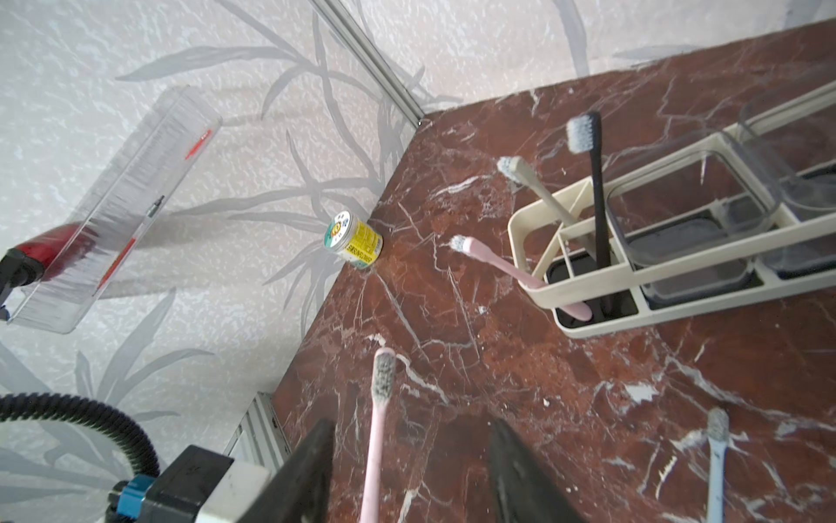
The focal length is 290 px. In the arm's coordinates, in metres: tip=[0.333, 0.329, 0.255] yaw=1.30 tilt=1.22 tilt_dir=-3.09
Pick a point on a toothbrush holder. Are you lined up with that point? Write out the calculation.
Toothbrush holder: pixel (610, 325)
Going straight down, the gripper lands at: (598, 472)
Offset right in the picture ≈ 0.048 m
Offset up in the picture ≈ 0.103 m
Picture right, in the arm's axes = (cos(yaw), sin(yaw)) = (cos(1.30), sin(1.30)) = (0.267, 0.964)
Picture up, in the arm's axes = (-sin(yaw), cos(yaw)) = (-0.964, 0.267)
Move = offset right * picture right + offset up * picture up = 0.048 * (0.267, 0.964) + 0.103 * (-0.964, 0.267) = (-0.086, 0.074) m
Target = tip + move = (0.333, 0.329) + (-0.086, 0.074) = (0.247, 0.403) m
Distance to move = sqrt((-0.086)^2 + 0.074^2) = 0.113 m
Lined up (within 0.02 m)? 0.113 >= 0.02, so no
